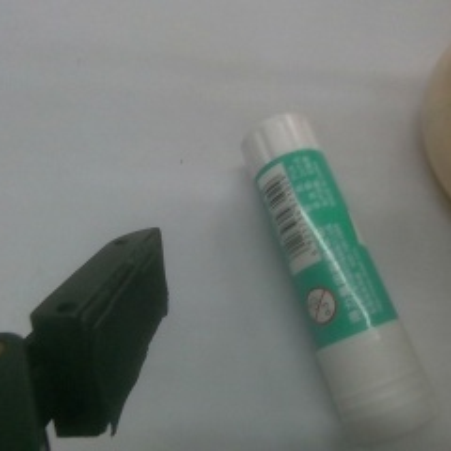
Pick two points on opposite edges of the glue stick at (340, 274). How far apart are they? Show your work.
Actual size ≈ 2.3 cm
Endpoints: (298, 292), (371, 262)
Apparent size = √((371 − 298)² + (292 − 262)²) = 79 px
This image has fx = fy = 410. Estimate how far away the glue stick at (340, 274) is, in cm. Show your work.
Distance = focal length × actual size / apparent size = 410 × 2.3 / 79 = 11.9 cm
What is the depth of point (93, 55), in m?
0.167
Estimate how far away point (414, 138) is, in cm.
16.3
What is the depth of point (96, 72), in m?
0.163
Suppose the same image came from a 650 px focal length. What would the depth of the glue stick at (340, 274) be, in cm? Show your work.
Distance = focal length × actual size / apparent size = 650 × 2.3 / 79 = 18.9 cm
